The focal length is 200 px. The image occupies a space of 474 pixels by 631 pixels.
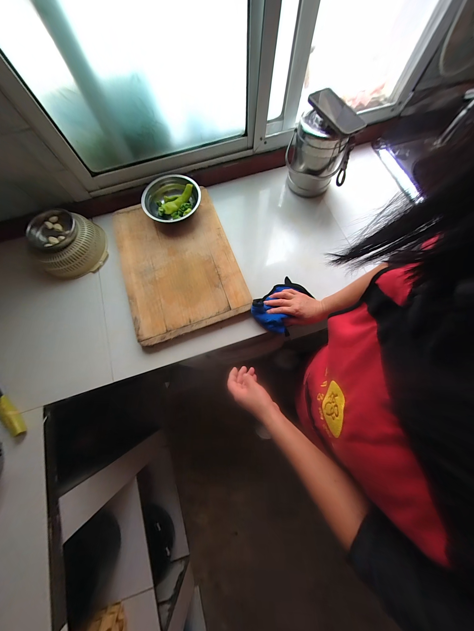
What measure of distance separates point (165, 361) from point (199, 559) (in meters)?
1.24

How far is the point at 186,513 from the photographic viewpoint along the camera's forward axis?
3.617 feet

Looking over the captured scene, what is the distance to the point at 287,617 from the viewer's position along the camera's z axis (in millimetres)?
1091

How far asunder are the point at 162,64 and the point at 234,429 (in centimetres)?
162.1

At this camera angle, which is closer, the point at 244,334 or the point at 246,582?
the point at 244,334

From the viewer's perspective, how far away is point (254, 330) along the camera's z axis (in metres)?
0.58

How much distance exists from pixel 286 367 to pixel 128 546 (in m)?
1.05

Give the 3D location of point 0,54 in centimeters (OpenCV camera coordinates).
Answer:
(-46.2, -51.0, 39.8)

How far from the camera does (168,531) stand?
40.87 inches

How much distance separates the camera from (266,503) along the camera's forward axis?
49.59 inches

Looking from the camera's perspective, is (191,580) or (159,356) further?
(191,580)

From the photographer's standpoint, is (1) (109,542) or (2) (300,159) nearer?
(2) (300,159)

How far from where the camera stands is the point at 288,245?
2.753 feet

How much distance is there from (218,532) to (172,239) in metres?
1.54

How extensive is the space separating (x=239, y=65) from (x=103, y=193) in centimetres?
61.0

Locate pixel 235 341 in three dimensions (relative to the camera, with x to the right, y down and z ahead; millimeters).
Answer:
(-5, 74, 578)

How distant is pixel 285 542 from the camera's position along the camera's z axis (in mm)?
1209

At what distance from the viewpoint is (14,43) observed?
41.0 cm

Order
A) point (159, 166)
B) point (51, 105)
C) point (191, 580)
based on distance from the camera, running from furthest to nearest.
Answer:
point (191, 580) → point (159, 166) → point (51, 105)

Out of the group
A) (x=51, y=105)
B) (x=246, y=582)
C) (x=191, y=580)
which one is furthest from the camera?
(x=246, y=582)

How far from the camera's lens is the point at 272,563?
3.823 feet

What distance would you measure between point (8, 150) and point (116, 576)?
138.5 cm

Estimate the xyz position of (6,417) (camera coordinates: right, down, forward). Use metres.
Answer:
(-0.590, 0.262, 0.520)
